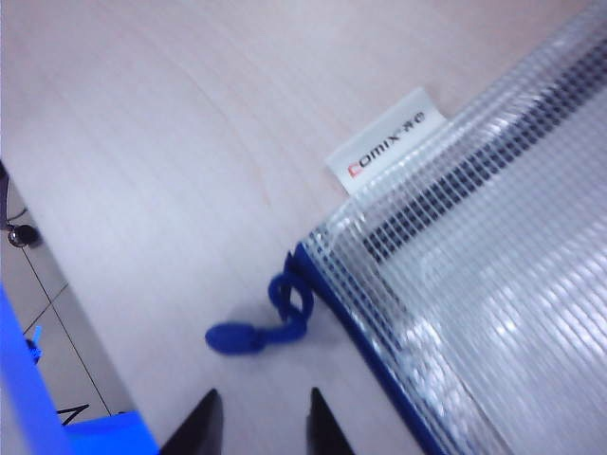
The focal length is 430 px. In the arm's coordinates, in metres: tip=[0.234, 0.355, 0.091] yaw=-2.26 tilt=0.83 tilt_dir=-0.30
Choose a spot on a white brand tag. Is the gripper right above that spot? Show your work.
White brand tag: pixel (385, 142)
Where the gripper would land: (347, 366)
Offset right in the picture ≈ 0.014 m
Offset up in the picture ≈ 0.079 m
Picture right, in the arm's axes = (cos(yaw), sin(yaw)) = (cos(-2.26), sin(-2.26)) = (-0.636, -0.772)
Picture up, in the arm's axes = (-sin(yaw), cos(yaw)) = (0.772, -0.636)
Move = offset right × picture right + offset up × picture up = 0.014 × (-0.636, -0.772) + 0.079 × (0.772, -0.636) = (0.052, -0.061) m
New position = tip + move = (0.234, 0.355) + (0.052, -0.061) = (0.286, 0.294) m
Length of the move = √(0.052² + (-0.061)²) = 0.080 m
Lined up (within 0.02 m)? 0.080 ≥ 0.02, so no
